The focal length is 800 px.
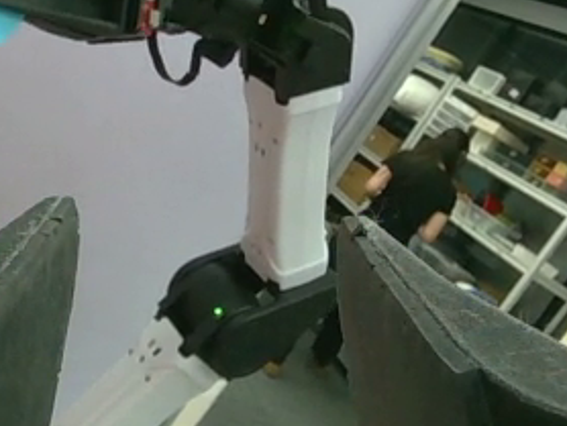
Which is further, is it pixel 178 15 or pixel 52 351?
pixel 178 15

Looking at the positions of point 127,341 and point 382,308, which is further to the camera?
point 127,341

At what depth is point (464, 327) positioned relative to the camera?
0.306 ft

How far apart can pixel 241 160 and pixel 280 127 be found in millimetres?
385

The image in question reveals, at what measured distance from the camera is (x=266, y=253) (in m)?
0.66

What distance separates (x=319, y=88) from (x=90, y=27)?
198 mm

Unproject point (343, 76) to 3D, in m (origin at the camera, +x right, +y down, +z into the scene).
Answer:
(0.043, -0.099, 0.574)

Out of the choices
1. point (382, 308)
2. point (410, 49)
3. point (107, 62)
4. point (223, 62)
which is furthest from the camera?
point (410, 49)

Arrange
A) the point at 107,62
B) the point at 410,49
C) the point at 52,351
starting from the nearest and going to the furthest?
the point at 52,351 → the point at 107,62 → the point at 410,49

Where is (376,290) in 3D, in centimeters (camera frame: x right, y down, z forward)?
(1.2, 1.0, 11.0)

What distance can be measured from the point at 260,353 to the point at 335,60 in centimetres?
25.0

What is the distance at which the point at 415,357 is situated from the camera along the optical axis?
91 mm

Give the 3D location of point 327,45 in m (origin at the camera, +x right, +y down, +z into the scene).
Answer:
(0.030, -0.116, 0.546)

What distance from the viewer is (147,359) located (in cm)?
66.2

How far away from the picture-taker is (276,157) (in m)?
0.60

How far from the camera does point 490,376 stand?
0.251ft

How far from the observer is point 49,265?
0.12m

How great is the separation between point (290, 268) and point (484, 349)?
0.57m

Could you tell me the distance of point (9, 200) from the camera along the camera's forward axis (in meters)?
0.87

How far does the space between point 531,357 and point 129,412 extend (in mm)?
608

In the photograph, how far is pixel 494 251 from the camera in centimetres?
454.6

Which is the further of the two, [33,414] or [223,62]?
[223,62]

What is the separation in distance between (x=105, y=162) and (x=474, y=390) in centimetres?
85.7
